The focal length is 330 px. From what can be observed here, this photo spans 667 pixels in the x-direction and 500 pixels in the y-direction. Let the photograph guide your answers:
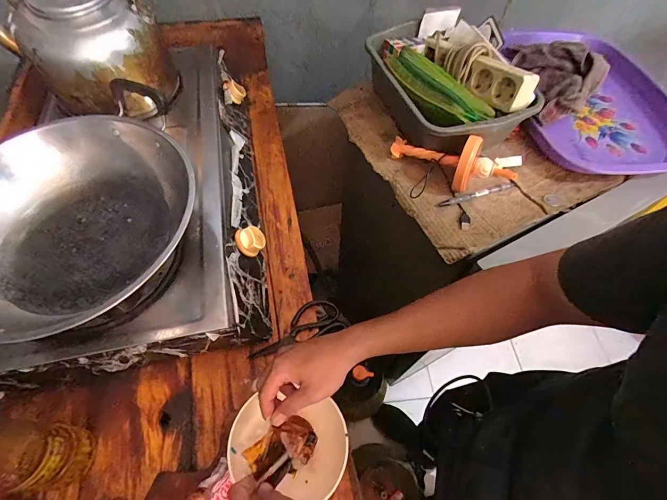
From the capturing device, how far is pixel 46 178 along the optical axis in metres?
0.440

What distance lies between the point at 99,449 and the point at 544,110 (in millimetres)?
894

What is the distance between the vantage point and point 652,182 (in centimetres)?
55.2

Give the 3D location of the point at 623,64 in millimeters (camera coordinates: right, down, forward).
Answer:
(520, -334, 600)

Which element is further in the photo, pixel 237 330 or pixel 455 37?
pixel 455 37

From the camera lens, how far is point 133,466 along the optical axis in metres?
0.464

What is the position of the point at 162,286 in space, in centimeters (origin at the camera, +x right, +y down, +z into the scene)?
(-25.0, 5.4, 48.7)

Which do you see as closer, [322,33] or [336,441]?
[336,441]

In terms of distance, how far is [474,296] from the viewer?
38.9 centimetres

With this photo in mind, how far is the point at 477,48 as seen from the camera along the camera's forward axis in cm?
54.5

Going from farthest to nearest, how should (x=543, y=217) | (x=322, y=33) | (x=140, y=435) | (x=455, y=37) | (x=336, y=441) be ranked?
(x=322, y=33), (x=455, y=37), (x=543, y=217), (x=140, y=435), (x=336, y=441)

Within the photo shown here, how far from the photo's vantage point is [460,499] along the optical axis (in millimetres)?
389

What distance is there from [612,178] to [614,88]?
0.657 ft

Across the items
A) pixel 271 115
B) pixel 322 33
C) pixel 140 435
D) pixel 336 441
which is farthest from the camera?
pixel 322 33

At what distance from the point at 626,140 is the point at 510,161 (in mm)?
249

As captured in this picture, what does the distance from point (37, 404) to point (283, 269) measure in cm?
41.3

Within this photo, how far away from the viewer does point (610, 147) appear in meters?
0.597

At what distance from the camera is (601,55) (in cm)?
60.2

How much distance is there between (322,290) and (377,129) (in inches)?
37.61

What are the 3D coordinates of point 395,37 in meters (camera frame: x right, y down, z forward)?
(0.116, -0.400, 0.628)

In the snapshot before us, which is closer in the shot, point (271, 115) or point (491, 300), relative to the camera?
point (491, 300)

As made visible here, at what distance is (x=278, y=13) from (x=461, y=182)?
790mm

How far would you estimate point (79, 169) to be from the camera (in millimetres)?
464
